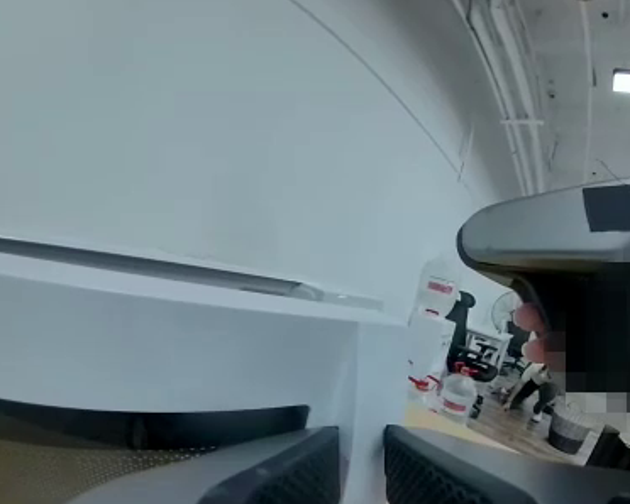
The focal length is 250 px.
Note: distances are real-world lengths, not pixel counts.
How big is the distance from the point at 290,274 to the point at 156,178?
69.0 centimetres

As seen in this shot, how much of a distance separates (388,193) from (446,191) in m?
0.918

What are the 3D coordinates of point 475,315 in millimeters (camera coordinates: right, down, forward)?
(2466, 924, 3386)

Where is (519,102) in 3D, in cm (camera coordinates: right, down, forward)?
(185.4, -156.2, 190.1)

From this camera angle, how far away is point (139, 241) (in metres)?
0.834

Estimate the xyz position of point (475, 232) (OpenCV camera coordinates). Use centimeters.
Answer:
(7.0, -1.1, 10.2)

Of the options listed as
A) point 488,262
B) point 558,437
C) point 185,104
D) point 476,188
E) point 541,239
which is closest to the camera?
point 541,239

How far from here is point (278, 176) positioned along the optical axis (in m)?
1.148

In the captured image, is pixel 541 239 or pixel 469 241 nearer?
pixel 541 239

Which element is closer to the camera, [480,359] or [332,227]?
[332,227]

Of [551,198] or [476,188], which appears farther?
[476,188]

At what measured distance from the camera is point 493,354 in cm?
241.9

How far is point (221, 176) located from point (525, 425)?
10.392 ft

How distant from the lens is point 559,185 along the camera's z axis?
3.625m

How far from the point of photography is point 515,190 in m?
4.009

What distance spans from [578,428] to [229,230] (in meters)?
2.998

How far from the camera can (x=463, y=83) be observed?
2.164 m

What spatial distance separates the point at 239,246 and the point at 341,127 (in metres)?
0.805

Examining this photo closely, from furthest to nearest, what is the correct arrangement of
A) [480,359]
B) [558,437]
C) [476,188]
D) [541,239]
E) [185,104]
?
1. [476,188]
2. [480,359]
3. [558,437]
4. [185,104]
5. [541,239]

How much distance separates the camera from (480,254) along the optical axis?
0.098m

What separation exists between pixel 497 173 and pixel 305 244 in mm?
3410

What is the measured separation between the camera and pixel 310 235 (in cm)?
129.9

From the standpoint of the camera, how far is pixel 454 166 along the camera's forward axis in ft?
7.310
